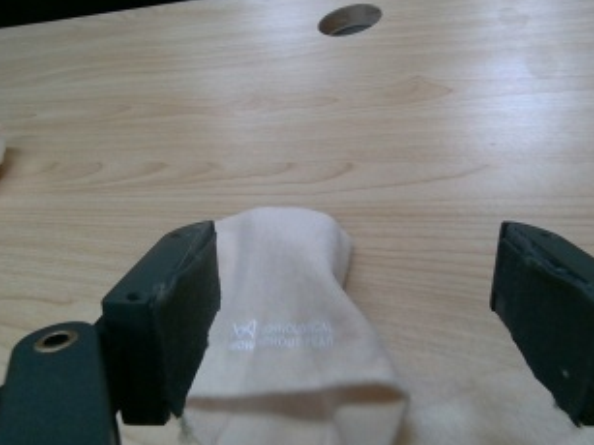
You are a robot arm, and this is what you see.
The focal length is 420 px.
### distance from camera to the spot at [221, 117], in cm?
28.0 cm

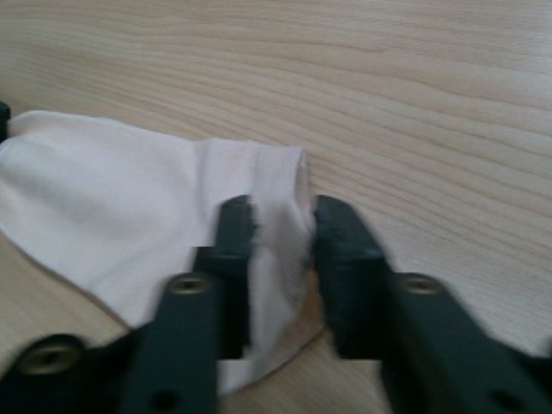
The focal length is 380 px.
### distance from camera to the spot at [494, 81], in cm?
16.4 cm

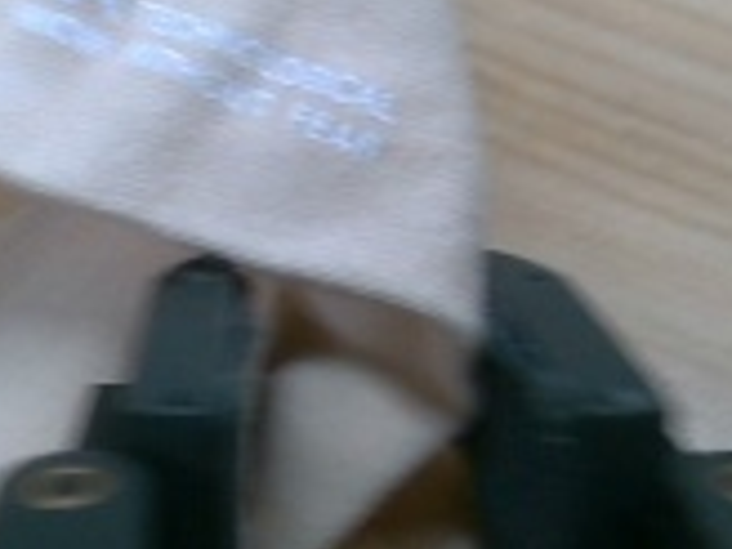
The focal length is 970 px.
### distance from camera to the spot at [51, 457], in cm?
7.0 cm

